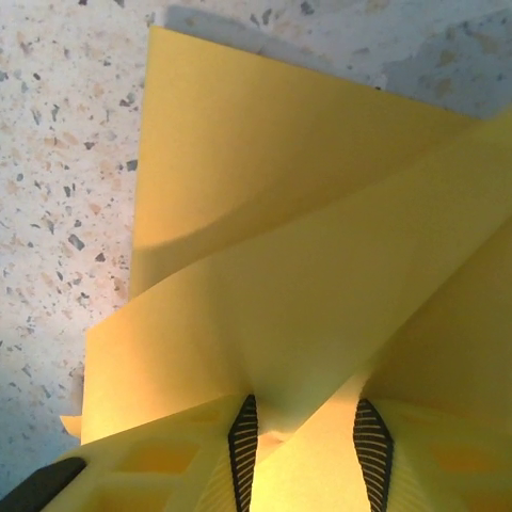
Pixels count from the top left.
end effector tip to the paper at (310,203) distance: 5 cm
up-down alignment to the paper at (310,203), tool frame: up: 5 cm
